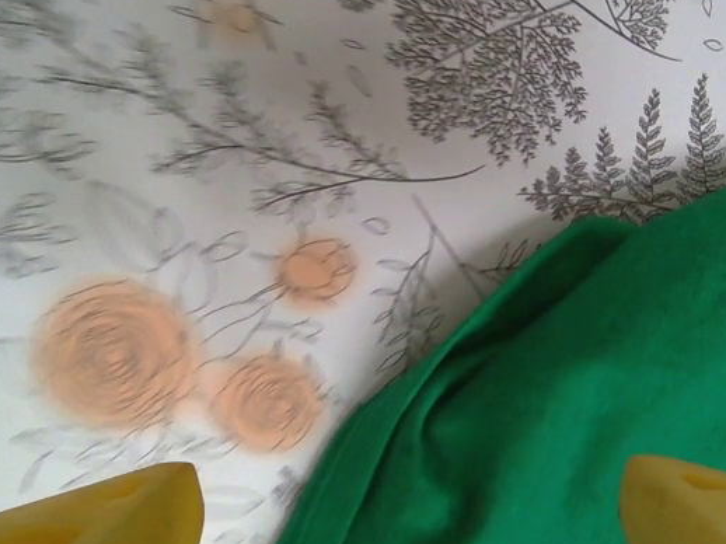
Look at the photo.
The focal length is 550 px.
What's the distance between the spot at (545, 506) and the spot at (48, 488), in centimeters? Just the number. 12.7
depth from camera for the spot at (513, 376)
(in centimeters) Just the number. 13.5
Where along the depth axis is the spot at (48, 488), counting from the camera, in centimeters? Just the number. 14.4
